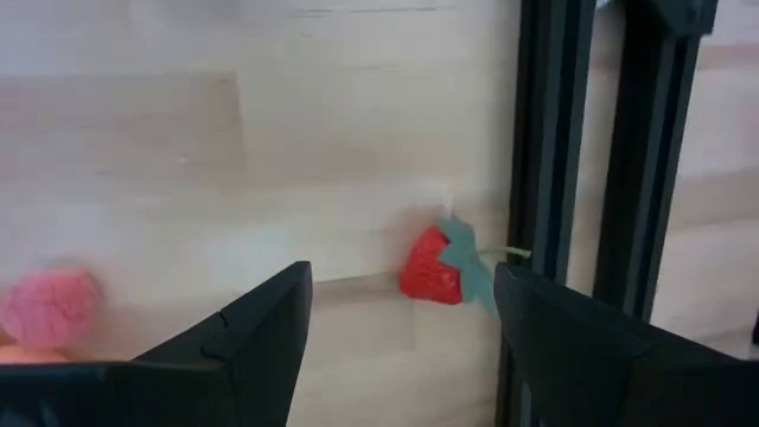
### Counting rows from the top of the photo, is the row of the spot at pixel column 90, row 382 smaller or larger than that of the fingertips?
The row number is larger for the spot at pixel column 90, row 382.

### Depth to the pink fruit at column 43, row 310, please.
Around 0.130 m.

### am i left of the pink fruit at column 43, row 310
No

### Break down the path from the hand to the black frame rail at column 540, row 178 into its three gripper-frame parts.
Estimate: 0.059 m to the right, 0.012 m up and 0.065 m forward.

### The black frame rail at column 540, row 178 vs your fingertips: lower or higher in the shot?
In the shot, the black frame rail at column 540, row 178 appears higher than the fingertips.

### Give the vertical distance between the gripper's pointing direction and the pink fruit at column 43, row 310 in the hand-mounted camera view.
Target offset 0.021 m down.

